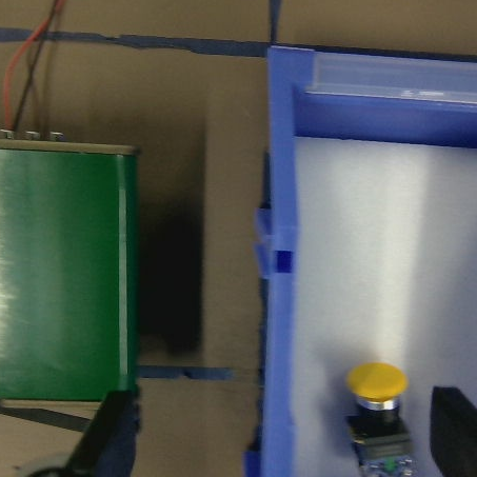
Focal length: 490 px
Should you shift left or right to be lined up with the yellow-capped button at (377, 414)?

right

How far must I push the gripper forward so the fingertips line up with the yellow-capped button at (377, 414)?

151 mm

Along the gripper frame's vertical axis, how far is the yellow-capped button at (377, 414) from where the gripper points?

down by 83 mm

